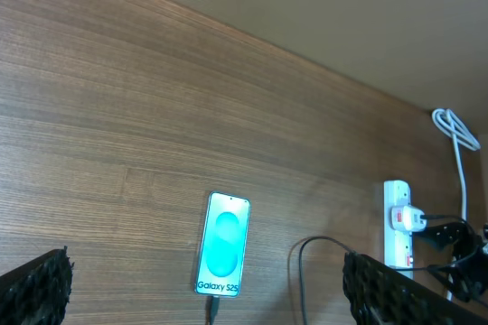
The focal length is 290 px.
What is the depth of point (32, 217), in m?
0.34
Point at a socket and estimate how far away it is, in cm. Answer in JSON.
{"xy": [398, 249], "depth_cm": 57.6}
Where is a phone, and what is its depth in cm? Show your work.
Pixel: (221, 261)
Edges: (216, 294), (229, 195)
Size in the image = √((229 - 216)² + (294 - 195)²) = 100 px
Actual size ≈ 14.4 cm
Depth = focal length × actual size / size in the image = 290 × 14.4 / 100 = 41.8 cm
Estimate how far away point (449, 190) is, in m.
0.74
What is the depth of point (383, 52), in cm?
55.5
